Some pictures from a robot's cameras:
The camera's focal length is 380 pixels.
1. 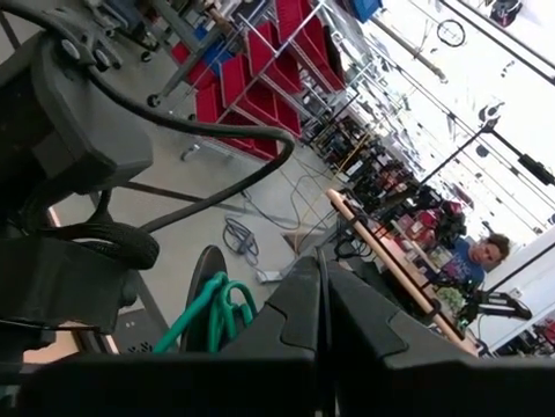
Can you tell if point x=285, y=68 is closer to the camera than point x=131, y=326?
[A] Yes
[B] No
[B]
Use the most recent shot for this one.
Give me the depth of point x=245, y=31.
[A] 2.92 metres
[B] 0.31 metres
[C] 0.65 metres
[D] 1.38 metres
[A]
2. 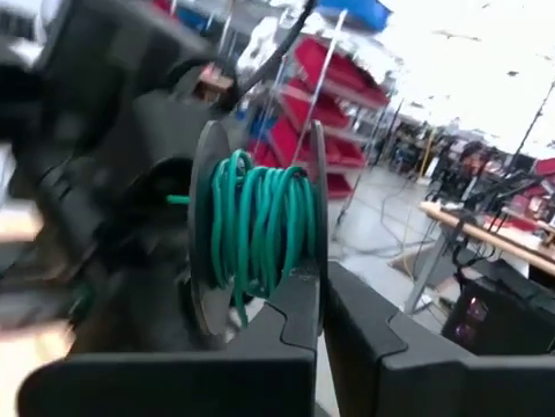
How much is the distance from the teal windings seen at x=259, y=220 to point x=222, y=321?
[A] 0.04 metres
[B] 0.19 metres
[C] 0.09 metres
[A]
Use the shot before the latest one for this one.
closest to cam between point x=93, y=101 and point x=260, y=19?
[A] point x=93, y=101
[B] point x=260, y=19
[A]
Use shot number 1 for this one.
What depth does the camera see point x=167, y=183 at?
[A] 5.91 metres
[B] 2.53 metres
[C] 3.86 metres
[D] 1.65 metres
[B]
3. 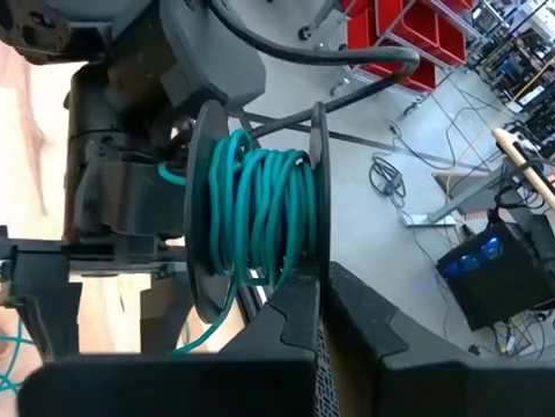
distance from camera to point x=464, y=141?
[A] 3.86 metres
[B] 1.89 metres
[A]
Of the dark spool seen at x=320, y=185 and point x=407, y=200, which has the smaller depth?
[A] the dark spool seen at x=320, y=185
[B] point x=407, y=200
[A]
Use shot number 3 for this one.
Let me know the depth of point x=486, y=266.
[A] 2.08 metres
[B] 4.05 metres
[A]
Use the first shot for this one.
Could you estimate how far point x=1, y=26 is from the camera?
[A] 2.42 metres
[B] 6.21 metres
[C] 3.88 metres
[A]
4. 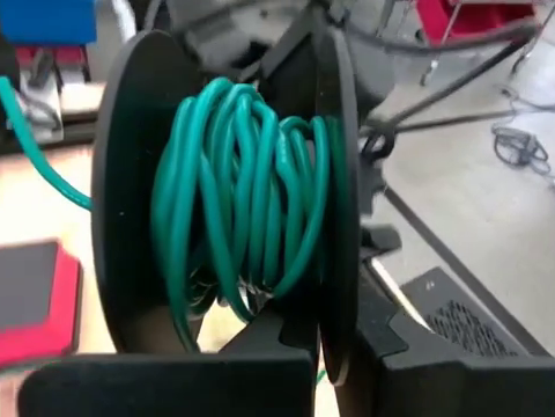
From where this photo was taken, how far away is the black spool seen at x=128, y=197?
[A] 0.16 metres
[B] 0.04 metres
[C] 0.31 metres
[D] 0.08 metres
[D]
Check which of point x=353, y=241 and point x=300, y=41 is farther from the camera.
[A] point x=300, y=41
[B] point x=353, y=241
[A]
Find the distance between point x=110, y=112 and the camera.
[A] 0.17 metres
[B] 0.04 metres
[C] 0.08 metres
[C]
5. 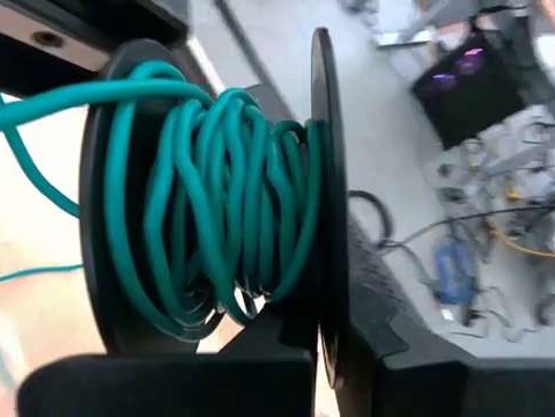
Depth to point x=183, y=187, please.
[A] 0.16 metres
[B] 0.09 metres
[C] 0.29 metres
[B]
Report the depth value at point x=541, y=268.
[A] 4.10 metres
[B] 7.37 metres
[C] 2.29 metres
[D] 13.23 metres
[C]
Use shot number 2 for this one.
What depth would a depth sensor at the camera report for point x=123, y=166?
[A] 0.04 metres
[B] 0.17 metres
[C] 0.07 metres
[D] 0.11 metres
[B]
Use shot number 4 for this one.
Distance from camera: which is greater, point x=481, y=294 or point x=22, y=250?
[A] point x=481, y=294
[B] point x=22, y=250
[A]
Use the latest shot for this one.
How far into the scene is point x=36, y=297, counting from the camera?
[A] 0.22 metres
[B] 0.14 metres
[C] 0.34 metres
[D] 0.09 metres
[A]
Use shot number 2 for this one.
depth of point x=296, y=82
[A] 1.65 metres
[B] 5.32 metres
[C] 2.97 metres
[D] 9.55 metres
[C]
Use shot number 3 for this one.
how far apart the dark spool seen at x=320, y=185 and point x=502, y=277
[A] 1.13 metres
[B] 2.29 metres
[B]
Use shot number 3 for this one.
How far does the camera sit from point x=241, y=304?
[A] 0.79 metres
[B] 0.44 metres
[B]
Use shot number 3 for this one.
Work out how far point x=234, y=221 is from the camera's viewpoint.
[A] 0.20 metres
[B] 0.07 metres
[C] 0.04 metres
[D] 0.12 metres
[D]
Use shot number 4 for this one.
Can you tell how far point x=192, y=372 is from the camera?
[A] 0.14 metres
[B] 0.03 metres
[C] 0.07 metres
[B]
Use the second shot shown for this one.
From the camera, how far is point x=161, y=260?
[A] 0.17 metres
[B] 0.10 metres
[A]
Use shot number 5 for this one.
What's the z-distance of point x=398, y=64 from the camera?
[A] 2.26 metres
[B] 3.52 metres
[A]
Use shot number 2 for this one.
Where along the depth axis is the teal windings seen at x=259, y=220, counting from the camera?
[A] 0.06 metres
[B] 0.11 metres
[B]
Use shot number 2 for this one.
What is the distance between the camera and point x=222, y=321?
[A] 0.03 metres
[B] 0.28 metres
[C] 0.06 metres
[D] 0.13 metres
[D]
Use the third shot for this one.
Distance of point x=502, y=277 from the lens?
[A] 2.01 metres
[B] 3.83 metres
[A]
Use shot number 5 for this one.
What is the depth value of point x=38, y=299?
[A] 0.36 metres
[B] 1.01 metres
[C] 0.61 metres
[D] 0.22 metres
[D]
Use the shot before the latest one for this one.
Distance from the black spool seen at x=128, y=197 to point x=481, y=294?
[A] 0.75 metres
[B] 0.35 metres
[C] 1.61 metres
[C]
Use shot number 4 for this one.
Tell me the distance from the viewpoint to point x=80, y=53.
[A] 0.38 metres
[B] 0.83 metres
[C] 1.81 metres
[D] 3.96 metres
[C]
